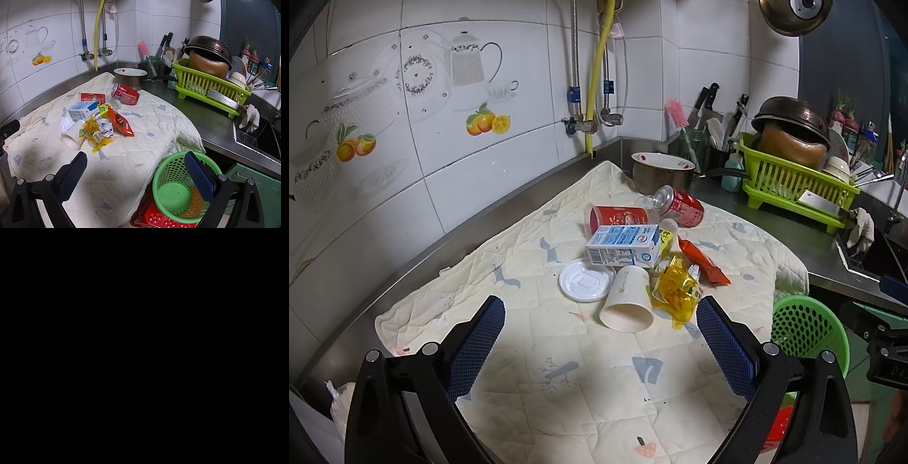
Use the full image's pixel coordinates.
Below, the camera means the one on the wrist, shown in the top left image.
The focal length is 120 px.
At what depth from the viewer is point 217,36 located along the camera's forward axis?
1.751 feet

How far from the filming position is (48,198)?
0.133ft

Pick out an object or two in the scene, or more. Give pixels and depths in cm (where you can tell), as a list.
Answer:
- green mesh basket [176, 188]
- sink [261, 134]
- cup [73, 135]: 30.4 cm
- red crate [160, 222]

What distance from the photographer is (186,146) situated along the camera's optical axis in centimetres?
44.1

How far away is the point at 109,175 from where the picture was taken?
10.79 inches

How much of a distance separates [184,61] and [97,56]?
0.53 meters

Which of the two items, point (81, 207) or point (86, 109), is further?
point (86, 109)

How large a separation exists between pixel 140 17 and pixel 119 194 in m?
0.86

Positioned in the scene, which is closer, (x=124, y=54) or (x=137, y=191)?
(x=137, y=191)

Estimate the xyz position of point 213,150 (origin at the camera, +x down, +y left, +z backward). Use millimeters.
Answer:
(136, -283, -387)

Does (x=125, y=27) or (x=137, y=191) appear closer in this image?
(x=137, y=191)

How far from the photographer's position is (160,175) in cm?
38.0

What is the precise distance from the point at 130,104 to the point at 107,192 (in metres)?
0.36

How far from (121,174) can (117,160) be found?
0.04 m

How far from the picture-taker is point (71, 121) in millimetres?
431

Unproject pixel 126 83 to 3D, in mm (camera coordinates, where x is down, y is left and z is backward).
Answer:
(-161, 72, -604)

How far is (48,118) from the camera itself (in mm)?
437

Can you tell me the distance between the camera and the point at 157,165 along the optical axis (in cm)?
35.5
